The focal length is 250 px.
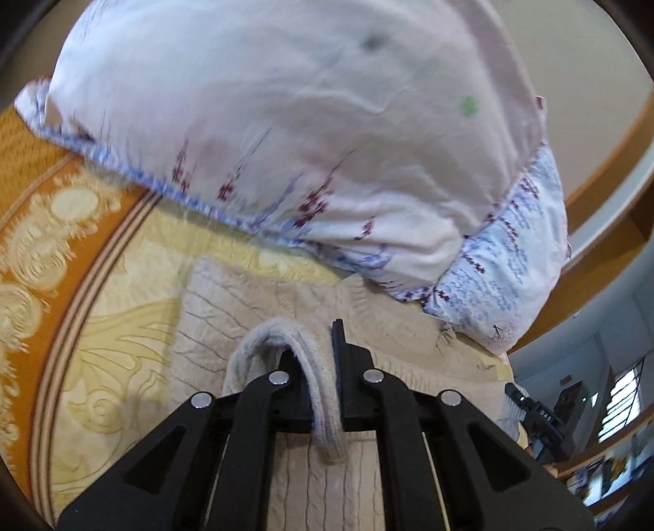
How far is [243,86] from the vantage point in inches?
4.29

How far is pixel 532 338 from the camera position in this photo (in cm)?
125.4

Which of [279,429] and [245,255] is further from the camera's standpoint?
[245,255]

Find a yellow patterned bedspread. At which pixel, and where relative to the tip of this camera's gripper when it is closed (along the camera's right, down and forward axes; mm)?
(122, 326), offset (-114, -1, -27)

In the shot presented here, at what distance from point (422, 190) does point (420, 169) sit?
0.093 ft

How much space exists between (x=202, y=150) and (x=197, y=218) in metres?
0.066

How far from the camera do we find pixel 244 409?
0.063m

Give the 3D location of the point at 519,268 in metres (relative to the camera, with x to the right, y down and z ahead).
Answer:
(0.317, 0.003, 0.321)

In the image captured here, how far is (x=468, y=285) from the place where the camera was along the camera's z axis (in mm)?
315

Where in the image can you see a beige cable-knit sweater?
[228, 302]

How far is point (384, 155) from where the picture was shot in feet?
0.550

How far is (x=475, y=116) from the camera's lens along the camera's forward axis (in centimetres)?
15.7

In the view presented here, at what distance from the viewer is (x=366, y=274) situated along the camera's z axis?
26.1 cm

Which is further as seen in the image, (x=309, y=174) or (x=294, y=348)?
(x=309, y=174)

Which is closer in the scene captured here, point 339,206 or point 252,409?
point 252,409

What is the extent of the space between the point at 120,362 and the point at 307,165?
0.167 meters

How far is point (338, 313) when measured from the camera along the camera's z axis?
8.30 inches

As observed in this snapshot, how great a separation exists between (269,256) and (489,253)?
0.300 metres

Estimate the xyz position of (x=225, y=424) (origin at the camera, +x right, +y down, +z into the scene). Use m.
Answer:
(-0.032, 0.051, 0.064)
